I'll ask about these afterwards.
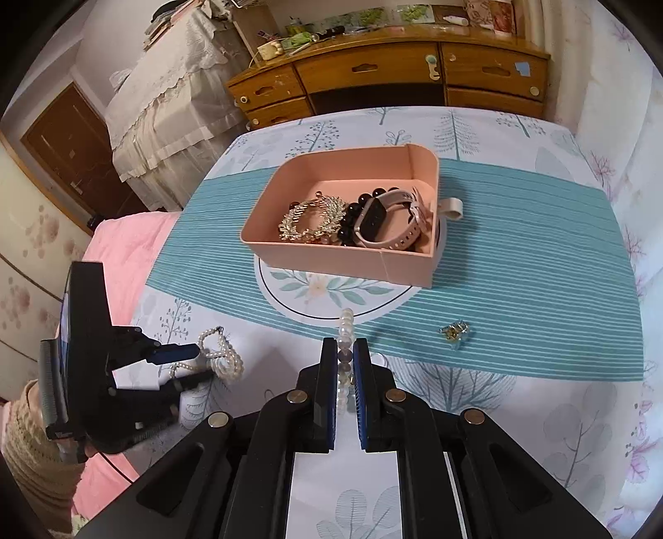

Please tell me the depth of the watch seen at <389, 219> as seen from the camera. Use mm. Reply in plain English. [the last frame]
The estimated depth of the watch seen at <389, 219> from the camera is 238 mm.
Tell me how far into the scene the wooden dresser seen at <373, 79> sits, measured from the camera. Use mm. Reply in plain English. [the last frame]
The depth of the wooden dresser seen at <373, 79> is 631 mm.
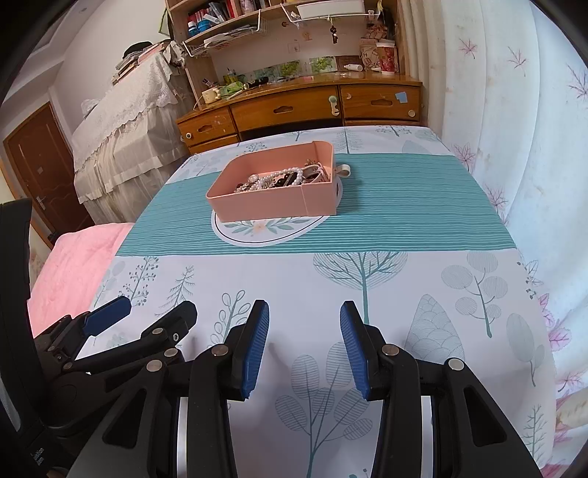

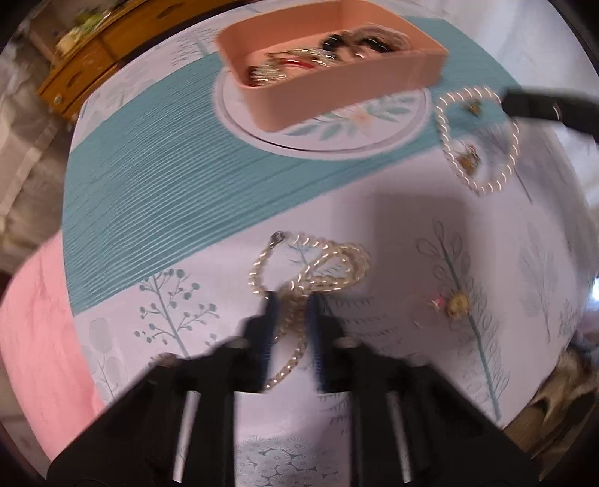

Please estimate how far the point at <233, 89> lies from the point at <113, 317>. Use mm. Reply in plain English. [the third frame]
Going straight from the point at <233, 89> to the point at <113, 317> covers 227 mm.
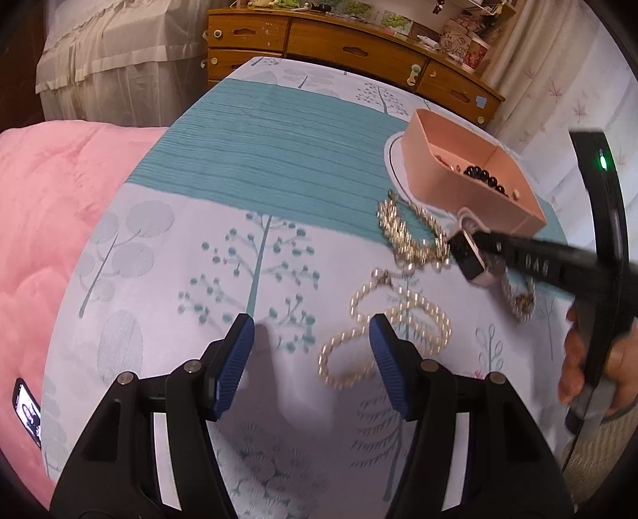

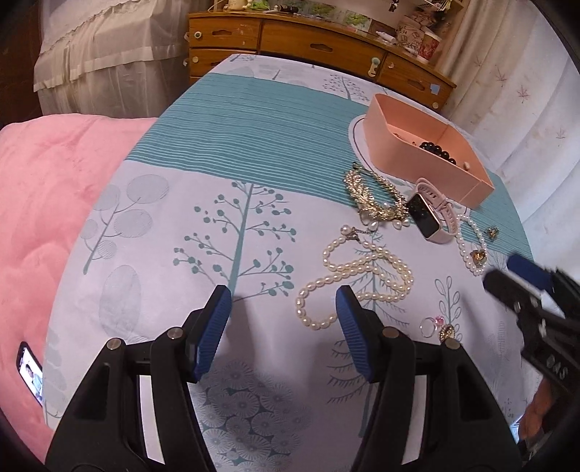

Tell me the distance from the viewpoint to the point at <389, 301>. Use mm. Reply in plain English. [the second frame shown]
The point at <389, 301> has a depth from the camera of 193 mm.
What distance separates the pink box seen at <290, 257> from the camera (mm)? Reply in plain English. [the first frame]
The pink box seen at <290, 257> is at a depth of 222 mm.
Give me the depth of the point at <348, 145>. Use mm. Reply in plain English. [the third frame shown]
The point at <348, 145> appears at a camera distance of 151 mm.
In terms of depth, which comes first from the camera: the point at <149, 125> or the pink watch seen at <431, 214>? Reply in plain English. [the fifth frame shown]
Between the point at <149, 125> and the pink watch seen at <431, 214>, the one more in the foreground is the pink watch seen at <431, 214>.
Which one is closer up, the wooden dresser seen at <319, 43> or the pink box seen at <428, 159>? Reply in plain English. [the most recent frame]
Looking at the wooden dresser seen at <319, 43> and the pink box seen at <428, 159>, the camera sits closer to the pink box.
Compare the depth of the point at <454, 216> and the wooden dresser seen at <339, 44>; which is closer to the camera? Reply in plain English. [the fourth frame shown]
The nearer to the camera, of the point at <454, 216> and the wooden dresser seen at <339, 44>, is the point at <454, 216>.
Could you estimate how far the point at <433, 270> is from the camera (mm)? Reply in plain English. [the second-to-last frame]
The picture puts the point at <433, 270> at a depth of 175 mm.
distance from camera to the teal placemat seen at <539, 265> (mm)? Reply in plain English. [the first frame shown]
The z-distance from the camera to the teal placemat seen at <539, 265> is 176 mm.
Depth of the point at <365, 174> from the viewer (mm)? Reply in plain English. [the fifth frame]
Seen from the camera, the point at <365, 174> lies at a depth of 214 mm.
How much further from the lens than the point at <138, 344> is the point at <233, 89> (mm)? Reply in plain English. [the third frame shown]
Relative to the camera, the point at <233, 89> is deeper than the point at <138, 344> by 44 mm.
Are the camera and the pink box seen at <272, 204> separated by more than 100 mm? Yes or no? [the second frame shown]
yes
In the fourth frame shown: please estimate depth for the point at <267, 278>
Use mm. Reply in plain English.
The distance from the camera to the point at <267, 278> is 148 mm.
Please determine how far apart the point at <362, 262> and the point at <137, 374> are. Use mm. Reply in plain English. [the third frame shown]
The actual distance between the point at <362, 262> and the point at <137, 374> is close to 191 mm.
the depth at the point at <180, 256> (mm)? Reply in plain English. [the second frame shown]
The range from the camera to the point at <180, 256> is 288 mm.
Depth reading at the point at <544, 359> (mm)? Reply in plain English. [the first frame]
The distance from the camera to the point at <544, 359> comes out to 144 mm.
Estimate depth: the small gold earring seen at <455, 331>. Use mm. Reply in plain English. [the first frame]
The depth of the small gold earring seen at <455, 331> is 164 mm.
